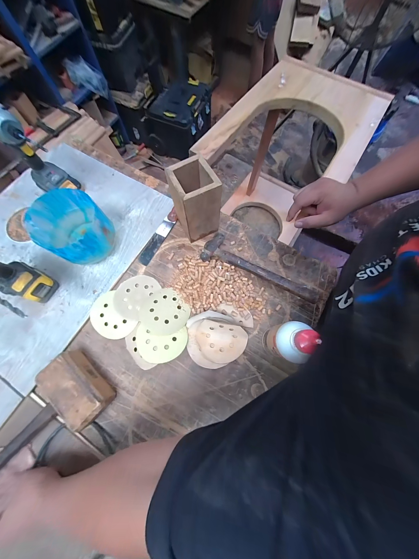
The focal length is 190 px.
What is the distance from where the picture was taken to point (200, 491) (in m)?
0.17

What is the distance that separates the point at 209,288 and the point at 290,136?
1973 millimetres

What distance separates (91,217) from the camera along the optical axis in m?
0.51

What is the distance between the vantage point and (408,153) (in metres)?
0.32

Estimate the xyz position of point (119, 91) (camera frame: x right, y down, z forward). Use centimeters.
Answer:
(-66.2, -137.8, 137.4)

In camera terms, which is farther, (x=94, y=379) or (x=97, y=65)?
(x=97, y=65)

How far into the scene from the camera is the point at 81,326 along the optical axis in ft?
1.50

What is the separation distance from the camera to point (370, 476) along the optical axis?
12.0cm

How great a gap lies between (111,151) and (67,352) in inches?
48.85

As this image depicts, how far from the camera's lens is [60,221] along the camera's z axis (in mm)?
501

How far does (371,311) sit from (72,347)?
22.79 inches

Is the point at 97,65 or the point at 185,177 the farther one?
the point at 97,65

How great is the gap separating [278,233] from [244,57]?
6.069 ft

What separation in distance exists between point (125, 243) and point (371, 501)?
0.58 m

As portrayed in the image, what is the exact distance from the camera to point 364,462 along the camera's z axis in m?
0.13

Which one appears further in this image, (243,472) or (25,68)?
(25,68)

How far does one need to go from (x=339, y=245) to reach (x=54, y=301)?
1707mm

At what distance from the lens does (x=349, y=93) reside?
1.784 feet

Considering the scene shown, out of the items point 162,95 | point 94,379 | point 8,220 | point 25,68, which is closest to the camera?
point 94,379

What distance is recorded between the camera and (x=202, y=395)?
423 mm

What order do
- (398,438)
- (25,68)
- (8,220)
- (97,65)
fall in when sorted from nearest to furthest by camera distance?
1. (398,438)
2. (8,220)
3. (25,68)
4. (97,65)

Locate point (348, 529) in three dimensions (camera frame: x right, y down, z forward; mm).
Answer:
(85, 152, 114)

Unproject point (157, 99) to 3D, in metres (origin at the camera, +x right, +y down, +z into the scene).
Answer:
(-0.405, -1.393, 1.450)
